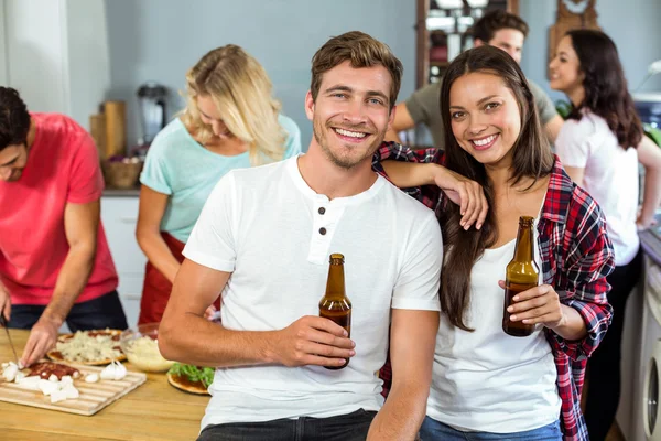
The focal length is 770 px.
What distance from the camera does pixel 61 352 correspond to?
2102 mm

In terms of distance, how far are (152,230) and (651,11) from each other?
2.97 m

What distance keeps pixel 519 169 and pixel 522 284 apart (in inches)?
13.7

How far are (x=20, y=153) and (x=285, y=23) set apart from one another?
7.82 feet

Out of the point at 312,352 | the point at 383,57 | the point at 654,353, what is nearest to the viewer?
the point at 312,352

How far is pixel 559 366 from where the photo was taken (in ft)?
5.82

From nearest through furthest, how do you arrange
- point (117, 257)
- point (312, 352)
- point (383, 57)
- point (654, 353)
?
1. point (312, 352)
2. point (383, 57)
3. point (654, 353)
4. point (117, 257)

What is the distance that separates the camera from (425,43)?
416cm

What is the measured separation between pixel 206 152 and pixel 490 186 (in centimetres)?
110

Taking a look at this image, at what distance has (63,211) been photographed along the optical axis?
246 centimetres

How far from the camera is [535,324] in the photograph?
1668mm

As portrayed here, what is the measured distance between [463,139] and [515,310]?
457 mm

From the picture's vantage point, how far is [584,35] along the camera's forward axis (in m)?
2.80

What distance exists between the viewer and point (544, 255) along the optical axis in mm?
1713

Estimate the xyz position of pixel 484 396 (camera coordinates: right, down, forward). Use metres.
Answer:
(0.34, 0.39, 1.71)

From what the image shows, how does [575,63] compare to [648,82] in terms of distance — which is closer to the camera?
[575,63]

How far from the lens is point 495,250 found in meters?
1.73

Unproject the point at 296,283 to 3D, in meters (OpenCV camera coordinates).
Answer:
(-0.07, 0.14, 1.66)

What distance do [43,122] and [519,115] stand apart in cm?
151

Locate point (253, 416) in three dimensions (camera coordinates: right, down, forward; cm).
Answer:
(-16, 41, 162)

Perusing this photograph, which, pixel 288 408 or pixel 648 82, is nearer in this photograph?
pixel 288 408

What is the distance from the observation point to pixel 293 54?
4.38 meters

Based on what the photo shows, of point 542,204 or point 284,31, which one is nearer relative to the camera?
point 542,204
